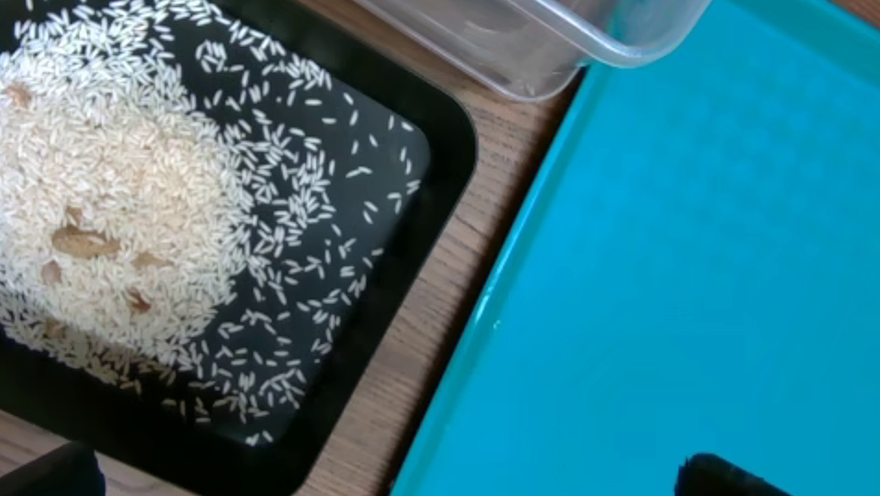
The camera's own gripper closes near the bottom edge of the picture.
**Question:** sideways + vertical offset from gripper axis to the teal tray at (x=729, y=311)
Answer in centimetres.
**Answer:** right by 17.0 cm, then down by 8.2 cm

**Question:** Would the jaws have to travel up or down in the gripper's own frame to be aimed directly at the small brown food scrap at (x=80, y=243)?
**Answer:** down

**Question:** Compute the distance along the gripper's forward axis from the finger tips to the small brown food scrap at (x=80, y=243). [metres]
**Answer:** 0.159 m

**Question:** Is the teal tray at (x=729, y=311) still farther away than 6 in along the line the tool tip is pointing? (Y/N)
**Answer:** Y

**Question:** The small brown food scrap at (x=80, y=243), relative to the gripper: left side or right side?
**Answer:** left

